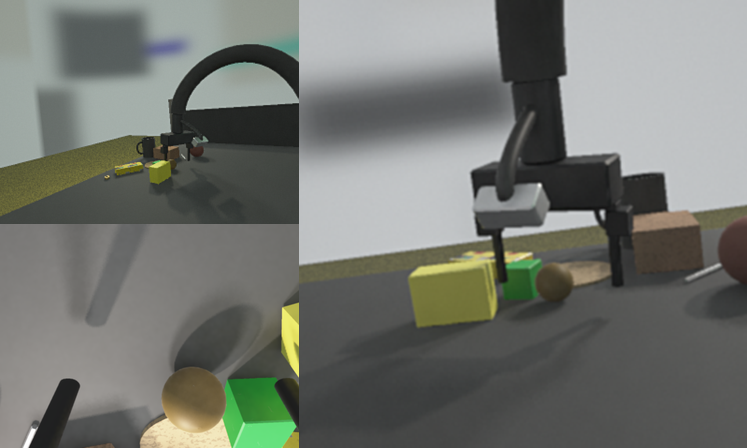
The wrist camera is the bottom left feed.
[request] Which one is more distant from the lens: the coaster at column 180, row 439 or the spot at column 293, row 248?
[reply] the coaster at column 180, row 439
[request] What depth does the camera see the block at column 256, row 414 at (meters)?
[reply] about 0.142 meters
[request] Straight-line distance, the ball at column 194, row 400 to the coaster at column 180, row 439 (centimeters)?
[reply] about 10.0 centimeters
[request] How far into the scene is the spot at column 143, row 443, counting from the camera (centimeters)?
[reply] about 21.0 centimeters
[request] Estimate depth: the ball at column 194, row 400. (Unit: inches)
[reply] about 5.0 inches
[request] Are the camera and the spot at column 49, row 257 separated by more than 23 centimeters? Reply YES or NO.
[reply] NO
